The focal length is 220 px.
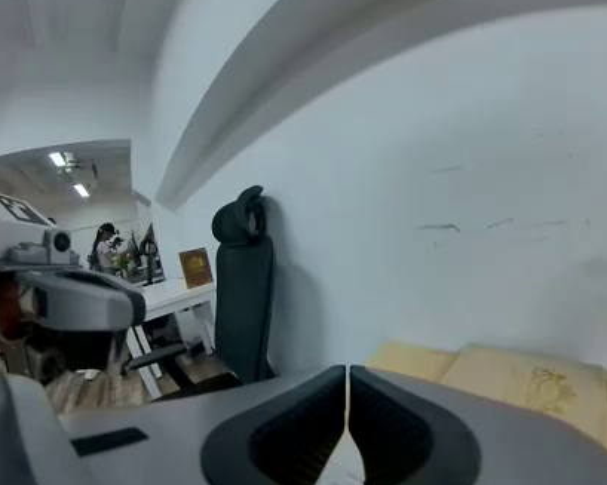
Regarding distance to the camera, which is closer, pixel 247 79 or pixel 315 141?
pixel 315 141

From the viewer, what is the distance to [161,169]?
1467 millimetres

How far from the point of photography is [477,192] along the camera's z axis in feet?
0.944

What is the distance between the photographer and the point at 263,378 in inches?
22.30

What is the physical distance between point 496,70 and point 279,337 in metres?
1.017

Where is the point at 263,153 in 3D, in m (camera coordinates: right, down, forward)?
(-0.138, -0.294, 0.736)

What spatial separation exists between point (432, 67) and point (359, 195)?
0.287m

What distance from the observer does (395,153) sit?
15.37 inches

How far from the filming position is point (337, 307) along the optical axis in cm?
58.6

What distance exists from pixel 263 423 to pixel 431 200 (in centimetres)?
40.1

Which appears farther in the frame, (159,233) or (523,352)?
(159,233)

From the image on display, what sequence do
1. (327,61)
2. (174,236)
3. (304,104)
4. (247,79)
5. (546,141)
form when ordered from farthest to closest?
(174,236) → (247,79) → (304,104) → (327,61) → (546,141)

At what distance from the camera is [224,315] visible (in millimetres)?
822

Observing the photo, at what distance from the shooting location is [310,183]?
58.4 centimetres

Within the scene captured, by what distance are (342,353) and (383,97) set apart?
65.7cm

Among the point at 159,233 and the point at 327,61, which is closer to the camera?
the point at 327,61

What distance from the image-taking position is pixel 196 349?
2268 millimetres

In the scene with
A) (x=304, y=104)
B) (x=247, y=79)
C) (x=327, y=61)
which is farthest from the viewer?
(x=247, y=79)

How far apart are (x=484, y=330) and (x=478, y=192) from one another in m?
0.245

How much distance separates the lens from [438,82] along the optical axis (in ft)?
0.984

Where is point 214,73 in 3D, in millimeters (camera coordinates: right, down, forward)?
(-282, -498, 588)

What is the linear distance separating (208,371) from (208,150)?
6.281 ft

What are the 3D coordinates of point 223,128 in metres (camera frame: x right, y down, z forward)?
(-0.360, -0.495, 0.939)
